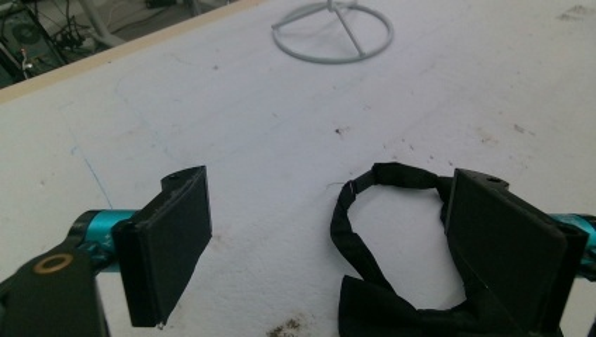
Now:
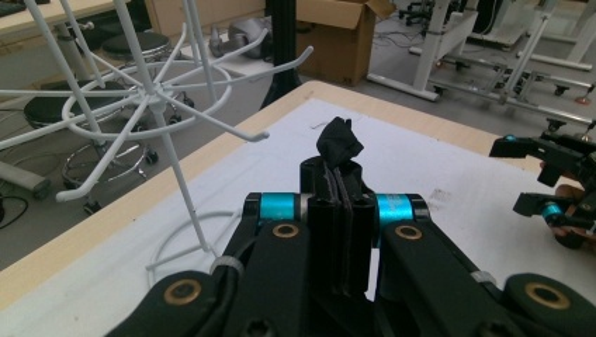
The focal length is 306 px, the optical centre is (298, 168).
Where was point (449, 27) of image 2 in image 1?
out of view
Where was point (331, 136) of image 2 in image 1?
moved
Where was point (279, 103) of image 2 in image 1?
out of view
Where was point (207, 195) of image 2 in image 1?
out of view
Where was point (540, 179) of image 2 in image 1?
out of view
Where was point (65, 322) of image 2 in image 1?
[209, 52]
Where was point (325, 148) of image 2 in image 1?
moved
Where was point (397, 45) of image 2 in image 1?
out of view
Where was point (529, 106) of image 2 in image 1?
out of view
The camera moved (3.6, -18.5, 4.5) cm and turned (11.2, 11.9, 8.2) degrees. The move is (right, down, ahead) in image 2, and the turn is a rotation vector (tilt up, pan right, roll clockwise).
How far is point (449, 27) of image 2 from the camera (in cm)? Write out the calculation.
In image 1: out of view, so can't triangulate
Estimated depth ~ 196.0 cm
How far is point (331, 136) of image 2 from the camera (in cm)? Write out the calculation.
In image 1: it moved, so can't triangulate
Estimated depth ~ 12.5 cm
